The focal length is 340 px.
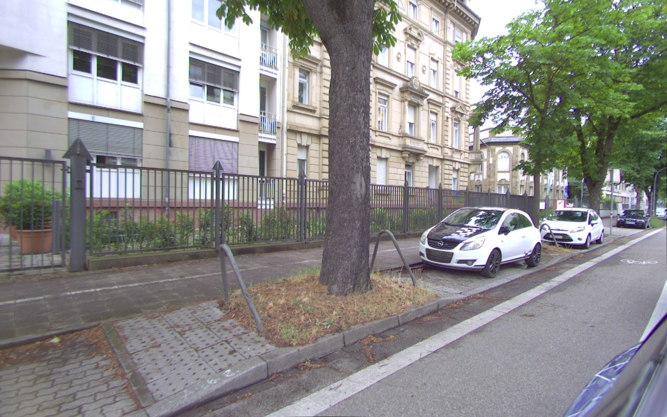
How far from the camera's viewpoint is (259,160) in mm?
18616

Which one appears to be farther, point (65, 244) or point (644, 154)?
point (644, 154)

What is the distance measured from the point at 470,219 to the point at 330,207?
5931mm

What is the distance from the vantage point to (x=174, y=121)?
515 inches

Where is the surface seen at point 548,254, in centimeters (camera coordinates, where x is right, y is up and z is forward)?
(643, -141, 1011)

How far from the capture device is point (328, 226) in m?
5.14

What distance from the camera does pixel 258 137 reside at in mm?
15626

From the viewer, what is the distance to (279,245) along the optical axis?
9217 millimetres

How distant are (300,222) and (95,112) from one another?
779cm

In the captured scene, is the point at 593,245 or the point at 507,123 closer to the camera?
the point at 507,123

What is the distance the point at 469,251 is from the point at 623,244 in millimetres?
11304

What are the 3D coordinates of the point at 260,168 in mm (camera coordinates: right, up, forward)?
(-3734, 1876, 18610)

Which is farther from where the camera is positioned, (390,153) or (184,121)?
(390,153)

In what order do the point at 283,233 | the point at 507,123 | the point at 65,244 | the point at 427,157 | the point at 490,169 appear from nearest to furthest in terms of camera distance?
1. the point at 65,244
2. the point at 283,233
3. the point at 507,123
4. the point at 427,157
5. the point at 490,169

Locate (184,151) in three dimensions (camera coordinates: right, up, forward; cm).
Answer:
(-559, 199, 1334)

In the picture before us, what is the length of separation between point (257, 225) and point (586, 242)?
467 inches

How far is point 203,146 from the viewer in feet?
45.7

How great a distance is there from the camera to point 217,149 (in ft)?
46.9

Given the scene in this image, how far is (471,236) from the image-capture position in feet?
23.7

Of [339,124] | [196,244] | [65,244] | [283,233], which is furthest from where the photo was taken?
[283,233]

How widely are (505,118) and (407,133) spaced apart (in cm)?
1056

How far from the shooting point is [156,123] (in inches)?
499

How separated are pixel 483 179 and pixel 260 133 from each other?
1237 inches
